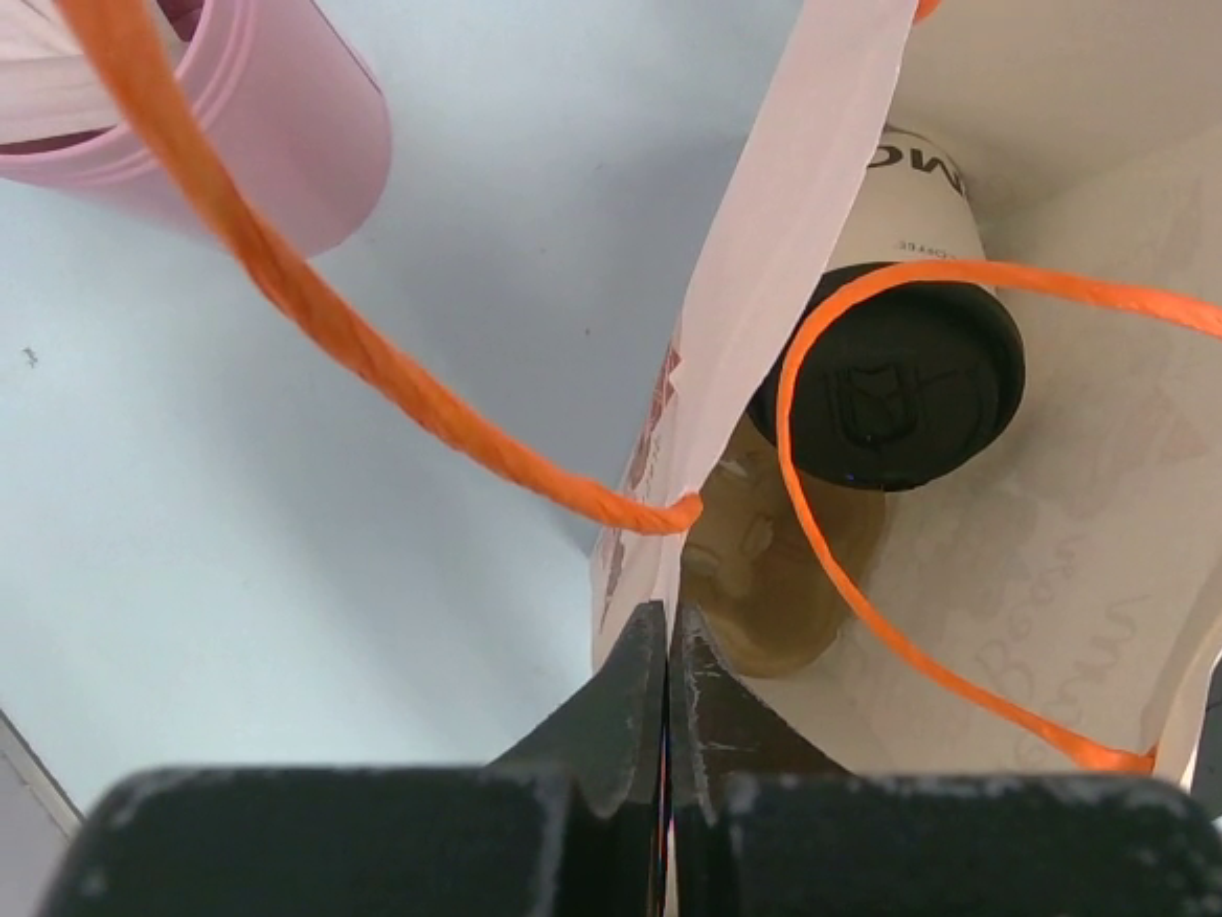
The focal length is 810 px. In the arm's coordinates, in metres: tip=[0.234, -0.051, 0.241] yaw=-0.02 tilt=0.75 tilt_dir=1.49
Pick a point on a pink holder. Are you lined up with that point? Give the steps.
Pink holder: at (289, 105)
Spot straight below the gripper: (647, 475)
Error right in the picture ≈ -0.112 m
Error up in the picture ≈ 0.126 m
Picture right, in the arm's axes = (cos(yaw), sin(yaw)) = (cos(-0.02), sin(-0.02)) = (1.000, -0.020)
Picture up, in the arm's axes = (-sin(yaw), cos(yaw)) = (0.020, 1.000)
Move = error right × picture right + error up × picture up = -0.112 × (1.000, -0.020) + 0.126 × (0.020, 1.000) = (-0.109, 0.128) m
Goal = tip + move = (0.234, -0.051) + (-0.109, 0.128) = (0.125, 0.077) m
Distance to move = √((-0.109)² + 0.128²) = 0.168 m
Lined up (within 0.02 m)? 0.168 ≥ 0.02, so no
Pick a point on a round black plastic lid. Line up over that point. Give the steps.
Round black plastic lid: at (909, 386)
Spot straight below the gripper: (647, 475)
Error right in the picture ≈ 0.074 m
Error up in the picture ≈ 0.038 m
Picture right, in the arm's axes = (cos(yaw), sin(yaw)) = (cos(-0.02), sin(-0.02)) = (1.000, -0.020)
Picture up, in the arm's axes = (-sin(yaw), cos(yaw)) = (0.020, 1.000)
Move = error right × picture right + error up × picture up = 0.074 × (1.000, -0.020) + 0.038 × (0.020, 1.000) = (0.075, 0.037) m
Goal = tip + move = (0.234, -0.051) + (0.075, 0.037) = (0.309, -0.014) m
Distance to move = √(0.075² + 0.037²) = 0.084 m
Lined up before the move (within 0.02 m)? 0.084 ≥ 0.02, so no
